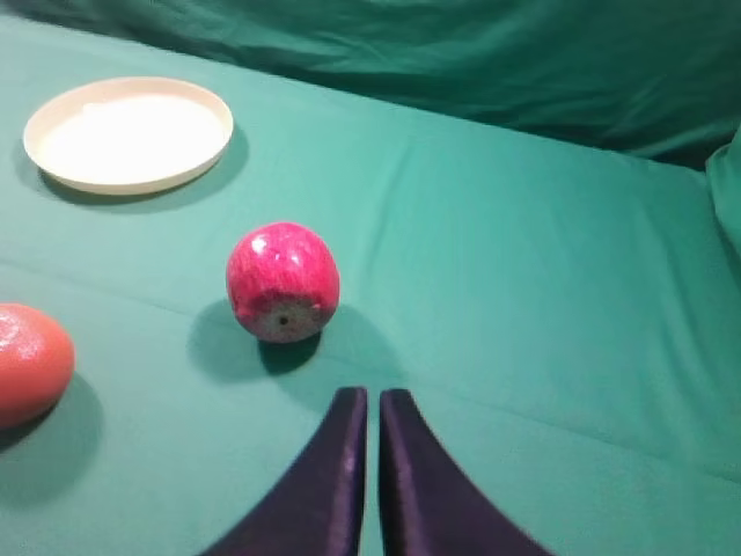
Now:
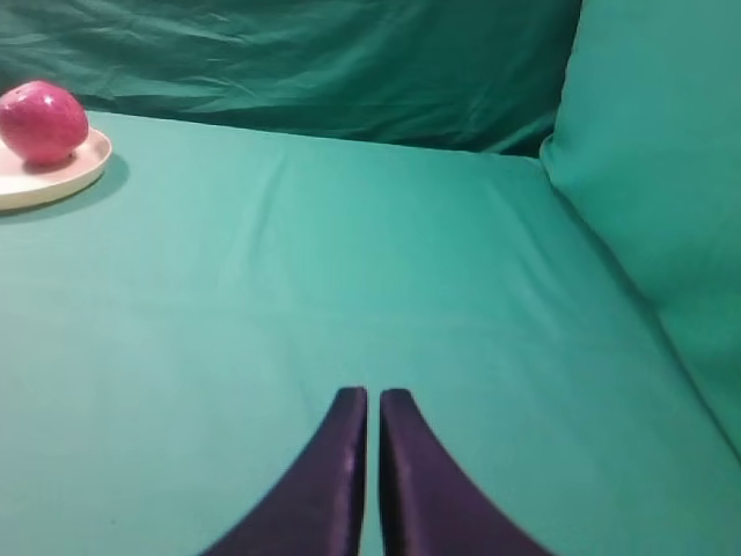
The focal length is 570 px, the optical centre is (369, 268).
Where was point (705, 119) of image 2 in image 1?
out of view
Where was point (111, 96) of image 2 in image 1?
[236, 45]
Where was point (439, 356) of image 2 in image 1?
[554, 461]
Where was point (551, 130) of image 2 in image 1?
[729, 139]
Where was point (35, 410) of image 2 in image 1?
[147, 467]
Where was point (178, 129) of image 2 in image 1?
[301, 95]
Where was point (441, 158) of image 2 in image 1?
[586, 162]
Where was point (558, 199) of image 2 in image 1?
[721, 242]
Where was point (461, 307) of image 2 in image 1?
[586, 394]
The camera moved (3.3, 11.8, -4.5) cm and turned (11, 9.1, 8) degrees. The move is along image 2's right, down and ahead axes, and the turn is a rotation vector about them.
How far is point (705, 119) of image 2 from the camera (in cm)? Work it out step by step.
In image 1: out of view, so can't triangulate
Depth by eye ≈ 40.1 cm
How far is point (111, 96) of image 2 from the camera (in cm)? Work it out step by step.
In image 1: (236, 45)
Lens distortion: small
With the camera's turn undone = (236, 45) rotated by (-11, -9.1, -8) degrees = (123, 182)
Shift in y = 182 − 96 = 86 px
Pixels from centre = 182 − 268 = -86 px
Depth = (focal length × move down − pixels from centre × move ahead) / shift = (570 × 11.8 − (-86) × (-4.5)) / 86 = (6726 − 387) / 86 = 6339 / 86 = 73.7 cm
